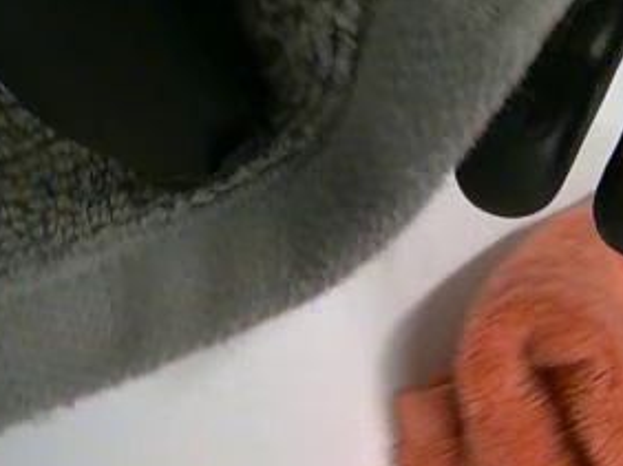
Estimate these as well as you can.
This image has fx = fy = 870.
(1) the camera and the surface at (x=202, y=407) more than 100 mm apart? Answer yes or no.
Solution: Yes.
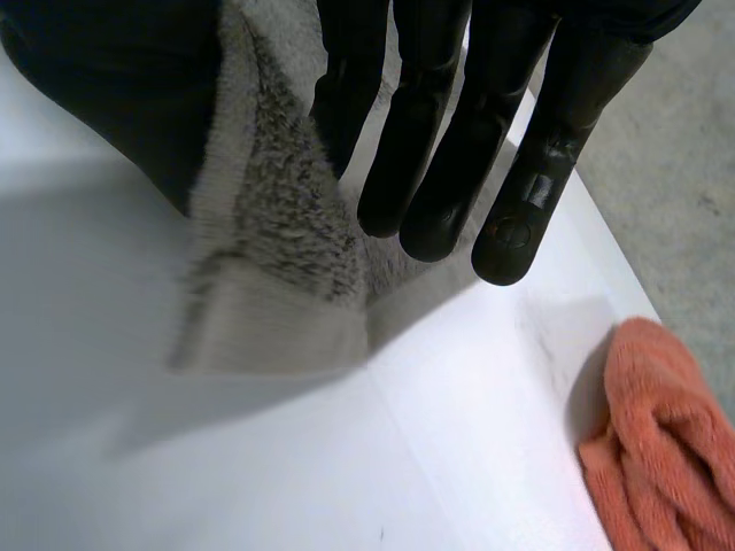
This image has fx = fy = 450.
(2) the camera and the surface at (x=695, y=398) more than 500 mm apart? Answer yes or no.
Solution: No.
